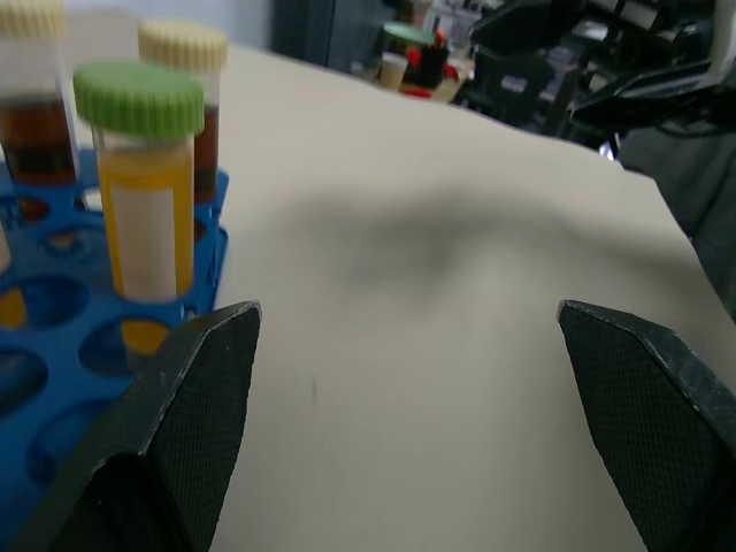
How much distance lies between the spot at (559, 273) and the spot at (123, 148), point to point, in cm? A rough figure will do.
28 centimeters

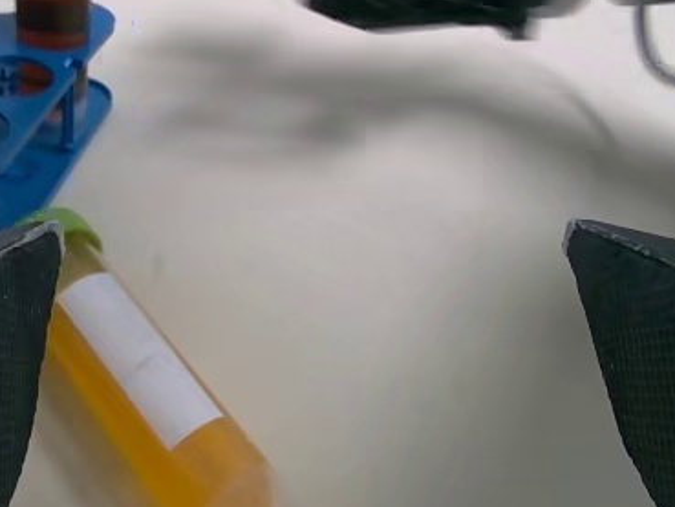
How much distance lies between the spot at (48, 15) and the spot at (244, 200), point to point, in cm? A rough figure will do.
10 centimeters

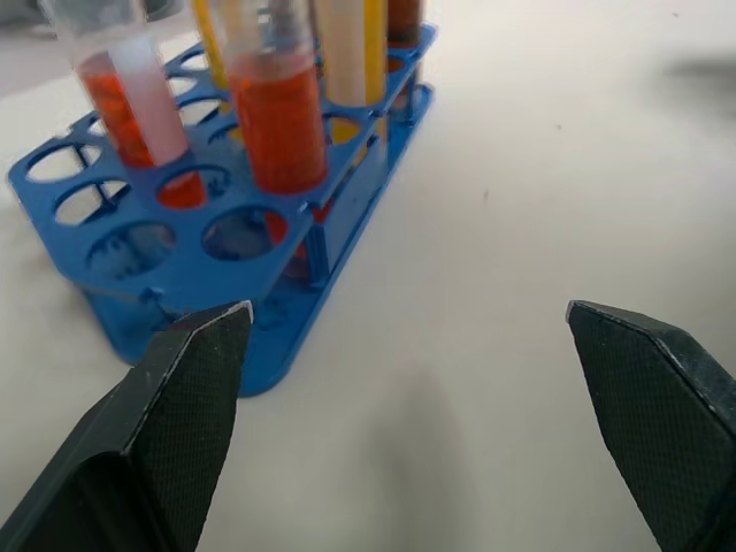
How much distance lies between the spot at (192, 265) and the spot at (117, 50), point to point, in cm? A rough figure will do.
8 centimeters

